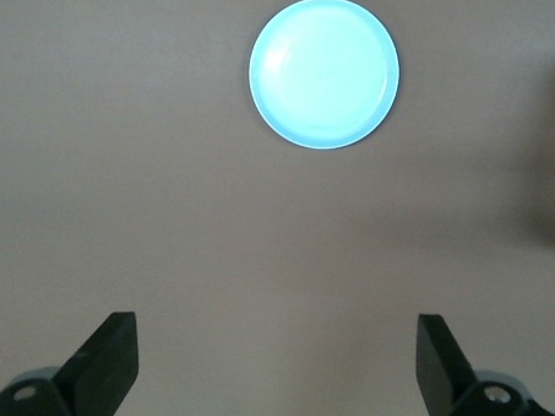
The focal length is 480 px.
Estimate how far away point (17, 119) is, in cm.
63.6
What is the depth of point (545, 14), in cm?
58.1
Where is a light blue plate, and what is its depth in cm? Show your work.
Pixel: (322, 70)
Opposite edges: (249, 73), (398, 73)
Span in the image = 398 - 249 = 149 px
True span ~ 18.6 cm
Depth = focal length * true span / span in the image = 480 * 18.6 / 149 = 59.9 cm
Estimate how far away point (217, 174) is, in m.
0.632
